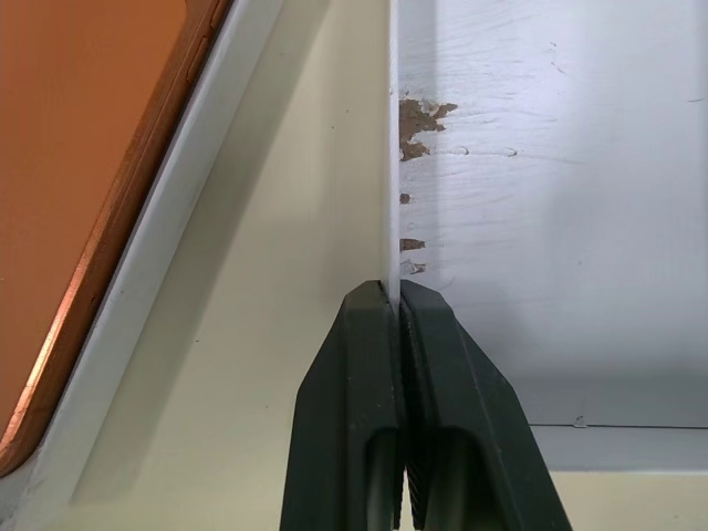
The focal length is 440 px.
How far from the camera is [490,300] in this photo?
10.6 cm

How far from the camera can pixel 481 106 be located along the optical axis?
11.5 centimetres

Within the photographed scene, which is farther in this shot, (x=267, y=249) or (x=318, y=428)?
(x=267, y=249)

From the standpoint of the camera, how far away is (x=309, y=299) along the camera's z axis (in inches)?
4.40

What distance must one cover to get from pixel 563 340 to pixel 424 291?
0.044 meters

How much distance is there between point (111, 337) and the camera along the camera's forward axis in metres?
0.095

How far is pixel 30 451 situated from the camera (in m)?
0.084

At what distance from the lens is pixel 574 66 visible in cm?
11.5

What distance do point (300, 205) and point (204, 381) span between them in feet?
0.168

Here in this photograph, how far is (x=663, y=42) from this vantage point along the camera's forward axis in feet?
0.378

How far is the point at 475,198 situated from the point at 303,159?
0.045 metres

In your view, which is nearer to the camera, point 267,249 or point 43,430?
point 43,430

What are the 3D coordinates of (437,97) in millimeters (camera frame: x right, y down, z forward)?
(24, -45, 116)

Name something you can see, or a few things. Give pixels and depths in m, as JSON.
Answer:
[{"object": "lid", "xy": [532, 166], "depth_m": 0.109}]

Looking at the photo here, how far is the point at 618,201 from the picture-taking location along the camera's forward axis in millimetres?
109

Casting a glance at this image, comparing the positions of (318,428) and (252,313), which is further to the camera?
(252,313)

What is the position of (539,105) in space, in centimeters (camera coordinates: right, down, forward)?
(5.0, -4.2, 11.5)

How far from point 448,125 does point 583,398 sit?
77mm
